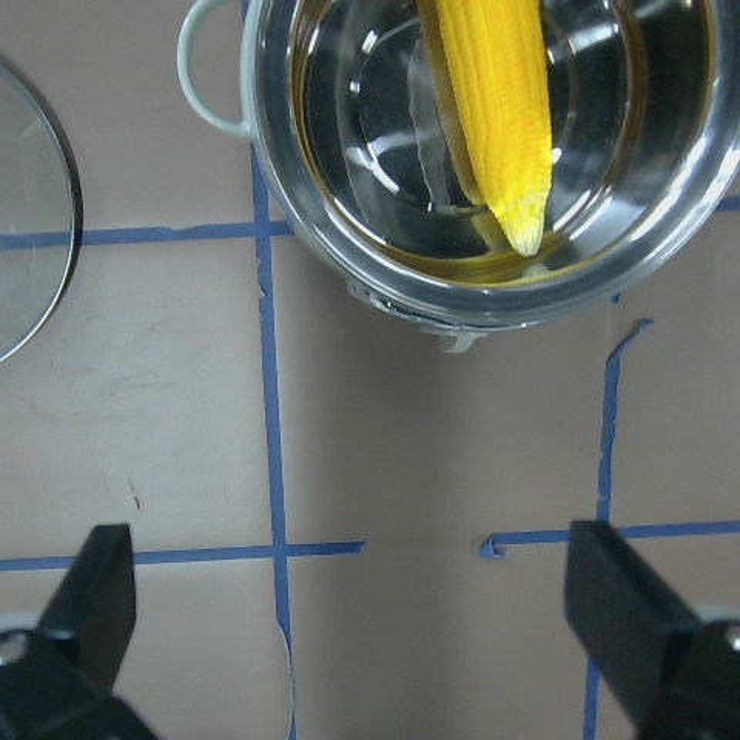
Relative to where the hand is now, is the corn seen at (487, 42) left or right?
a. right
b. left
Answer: a
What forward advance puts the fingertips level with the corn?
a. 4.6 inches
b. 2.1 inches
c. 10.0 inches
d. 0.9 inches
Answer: c
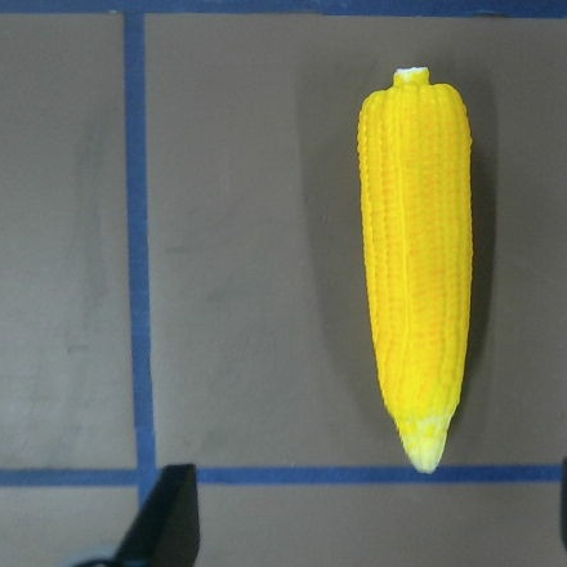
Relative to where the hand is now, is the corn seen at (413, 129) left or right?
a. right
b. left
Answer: a
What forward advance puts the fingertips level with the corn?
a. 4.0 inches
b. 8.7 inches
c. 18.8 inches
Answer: a
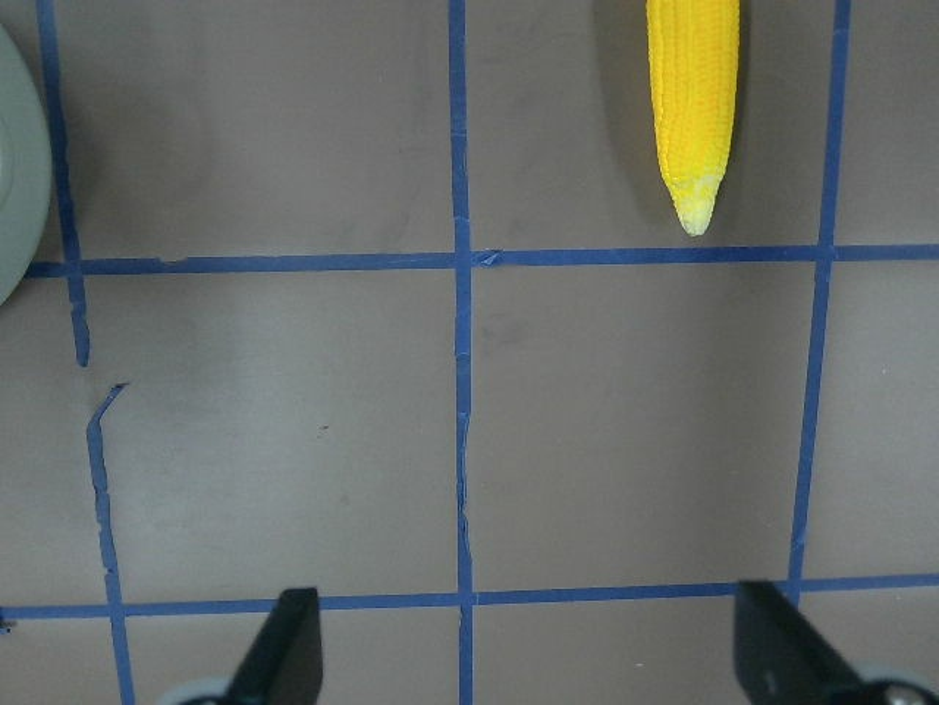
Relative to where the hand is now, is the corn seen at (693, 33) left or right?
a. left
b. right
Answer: b
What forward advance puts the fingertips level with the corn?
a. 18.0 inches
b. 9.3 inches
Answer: b
